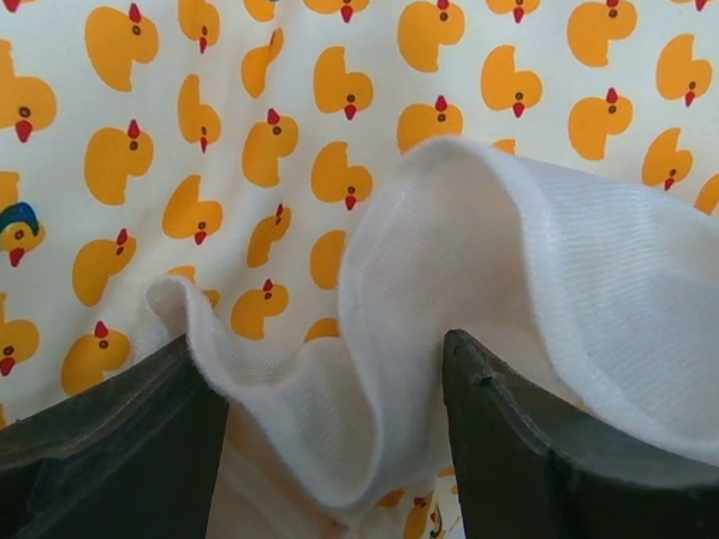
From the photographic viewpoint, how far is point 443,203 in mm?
135

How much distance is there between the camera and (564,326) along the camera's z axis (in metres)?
0.130

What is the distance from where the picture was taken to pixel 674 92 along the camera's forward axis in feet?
0.510

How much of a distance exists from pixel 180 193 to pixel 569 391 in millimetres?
93

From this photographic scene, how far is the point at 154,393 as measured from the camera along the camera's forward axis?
0.098 meters

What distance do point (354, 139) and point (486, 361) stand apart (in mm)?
58

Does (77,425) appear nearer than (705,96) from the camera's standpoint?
Yes

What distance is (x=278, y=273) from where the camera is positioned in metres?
0.141

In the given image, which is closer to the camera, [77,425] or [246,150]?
[77,425]

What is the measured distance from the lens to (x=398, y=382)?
0.135 m

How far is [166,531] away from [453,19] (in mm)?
118

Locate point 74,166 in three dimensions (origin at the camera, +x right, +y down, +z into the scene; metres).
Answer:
(-0.051, -0.018, 0.109)

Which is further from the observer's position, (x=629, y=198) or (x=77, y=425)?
(x=629, y=198)

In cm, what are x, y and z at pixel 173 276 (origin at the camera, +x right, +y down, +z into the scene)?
(-3.8, 0.1, 12.4)

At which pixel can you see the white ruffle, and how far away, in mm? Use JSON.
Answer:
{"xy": [380, 389], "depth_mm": 131}

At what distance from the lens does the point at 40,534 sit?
0.062 m

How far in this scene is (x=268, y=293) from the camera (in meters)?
0.141

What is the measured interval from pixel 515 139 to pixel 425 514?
0.099m
